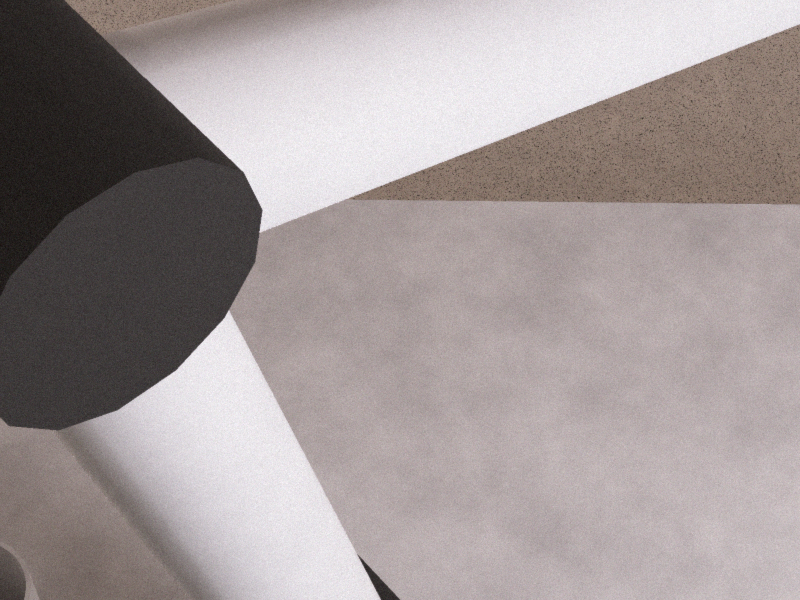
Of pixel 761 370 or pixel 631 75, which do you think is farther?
pixel 761 370

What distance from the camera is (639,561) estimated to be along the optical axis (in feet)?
3.976

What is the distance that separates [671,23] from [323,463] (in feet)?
1.904

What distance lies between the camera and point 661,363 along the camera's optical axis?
130.5 centimetres

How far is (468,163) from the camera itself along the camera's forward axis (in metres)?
2.201

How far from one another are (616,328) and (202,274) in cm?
79.4

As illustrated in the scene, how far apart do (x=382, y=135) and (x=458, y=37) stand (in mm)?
52

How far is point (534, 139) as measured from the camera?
7.292 ft

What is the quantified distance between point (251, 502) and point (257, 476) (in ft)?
0.044

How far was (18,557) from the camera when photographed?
43.83 inches

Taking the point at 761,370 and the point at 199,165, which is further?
the point at 761,370

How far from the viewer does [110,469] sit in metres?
0.670

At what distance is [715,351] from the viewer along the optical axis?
1311 millimetres

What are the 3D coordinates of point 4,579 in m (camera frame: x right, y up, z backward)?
(-0.254, -0.180, -1.160)

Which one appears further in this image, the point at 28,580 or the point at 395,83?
the point at 28,580

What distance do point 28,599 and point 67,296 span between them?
619 millimetres

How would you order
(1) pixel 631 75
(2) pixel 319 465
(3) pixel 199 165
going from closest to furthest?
(3) pixel 199 165 → (1) pixel 631 75 → (2) pixel 319 465

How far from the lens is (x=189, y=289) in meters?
0.561

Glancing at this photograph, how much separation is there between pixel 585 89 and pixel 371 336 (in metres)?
0.613

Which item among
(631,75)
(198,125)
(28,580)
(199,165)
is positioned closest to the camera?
(199,165)

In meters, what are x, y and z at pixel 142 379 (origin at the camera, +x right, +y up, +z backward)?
(-0.082, -0.025, -0.577)

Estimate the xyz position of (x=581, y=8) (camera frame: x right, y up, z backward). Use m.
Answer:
(0.071, 0.114, -0.705)

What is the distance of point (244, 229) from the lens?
1.839ft
